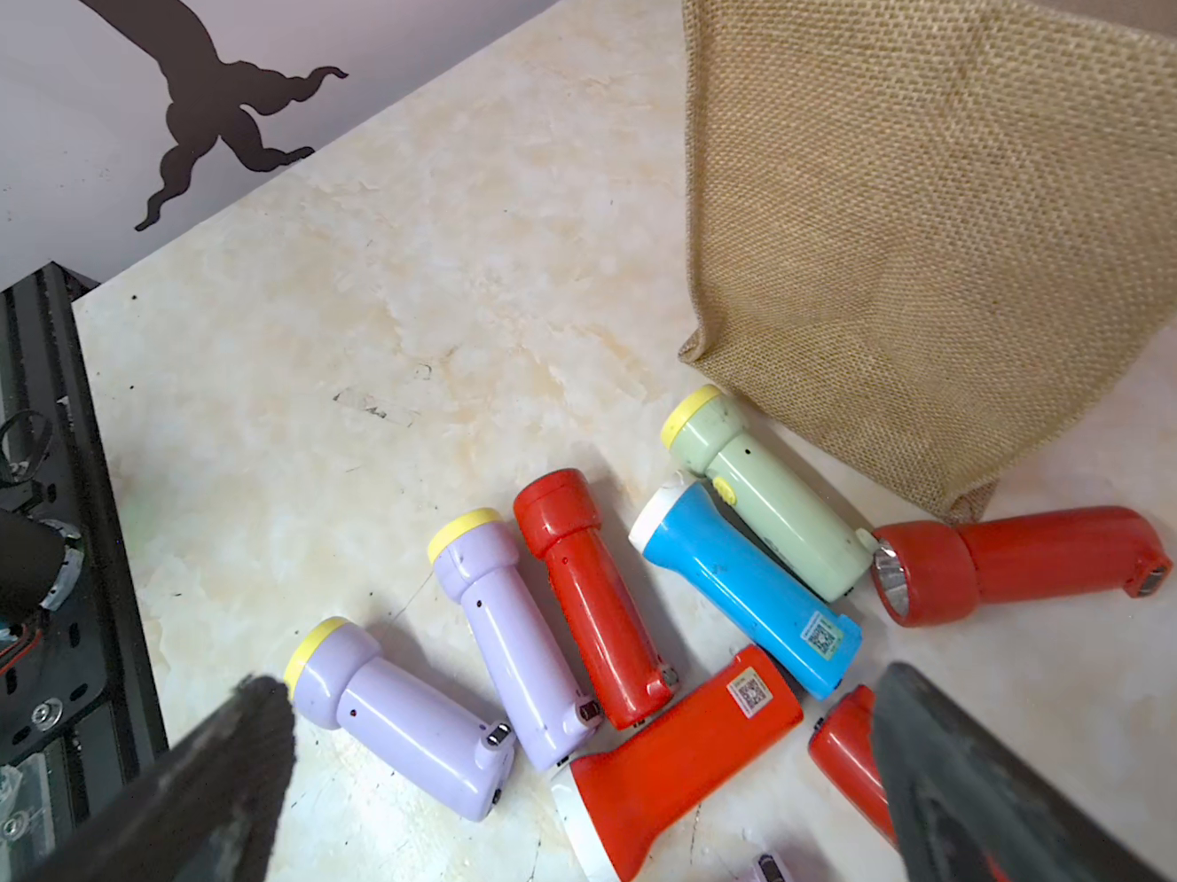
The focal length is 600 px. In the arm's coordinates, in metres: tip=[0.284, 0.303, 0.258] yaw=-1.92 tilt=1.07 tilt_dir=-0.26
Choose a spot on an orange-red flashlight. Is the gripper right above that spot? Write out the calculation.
Orange-red flashlight: at (673, 742)
Going straight down, the gripper lands at: (654, 771)
Gap right in the image ~ 0.009 m
Gap up in the image ~ 0.011 m
Image right, in the arm's axes = (cos(yaw), sin(yaw)) = (cos(-1.92), sin(-1.92)) = (-0.342, -0.940)
Image up, in the arm's axes = (-sin(yaw), cos(yaw)) = (0.940, -0.342)
Move = gap right * image right + gap up * image up = 0.009 * (-0.342, -0.940) + 0.011 * (0.940, -0.342) = (0.007, -0.012) m
Goal = tip + move = (0.284, 0.303) + (0.007, -0.012) = (0.291, 0.291) m
Distance to move = sqrt(0.007**2 + (-0.012)**2) = 0.014 m
Lined up (within 0.02 m)? 0.014 < 0.02, so yes
